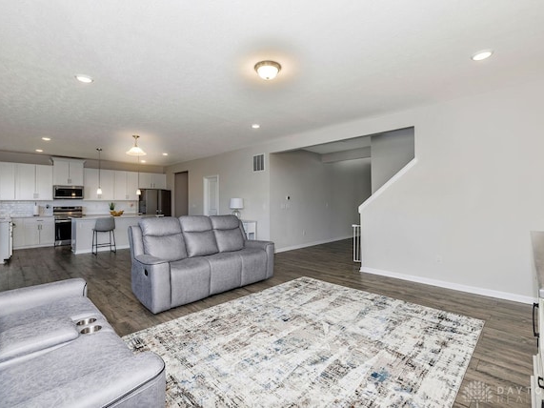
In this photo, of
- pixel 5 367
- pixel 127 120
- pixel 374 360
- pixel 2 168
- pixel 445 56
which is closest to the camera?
pixel 5 367

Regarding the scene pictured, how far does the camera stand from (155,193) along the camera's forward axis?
9.02m

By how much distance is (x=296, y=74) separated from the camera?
2.91 metres

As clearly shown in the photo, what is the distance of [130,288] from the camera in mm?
3730

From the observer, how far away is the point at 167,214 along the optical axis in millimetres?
9405

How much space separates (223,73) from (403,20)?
173 cm

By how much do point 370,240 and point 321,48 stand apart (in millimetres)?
3182

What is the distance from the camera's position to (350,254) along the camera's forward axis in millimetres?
6141

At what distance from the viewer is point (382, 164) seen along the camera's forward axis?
518cm

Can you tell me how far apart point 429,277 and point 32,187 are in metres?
9.36

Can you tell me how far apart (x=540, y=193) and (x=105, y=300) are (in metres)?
5.31

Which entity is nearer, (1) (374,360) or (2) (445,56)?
(1) (374,360)

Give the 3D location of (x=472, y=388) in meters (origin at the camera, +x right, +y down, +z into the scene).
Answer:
(1.29, 1.19, 1.74)

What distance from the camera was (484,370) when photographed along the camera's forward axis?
6.30 ft

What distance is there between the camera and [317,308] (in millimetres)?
3009

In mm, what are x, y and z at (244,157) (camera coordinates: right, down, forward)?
(-696, -1163, 6725)

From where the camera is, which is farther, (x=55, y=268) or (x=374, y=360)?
(x=55, y=268)

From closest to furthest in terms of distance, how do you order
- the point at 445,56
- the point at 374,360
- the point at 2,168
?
1. the point at 374,360
2. the point at 445,56
3. the point at 2,168

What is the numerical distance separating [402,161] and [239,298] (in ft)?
12.5

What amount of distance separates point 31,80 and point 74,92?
0.42m

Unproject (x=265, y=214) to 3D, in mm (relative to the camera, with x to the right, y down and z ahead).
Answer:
(-156, 233, 6218)

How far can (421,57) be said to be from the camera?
259 cm

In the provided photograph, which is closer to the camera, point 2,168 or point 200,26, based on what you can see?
point 200,26
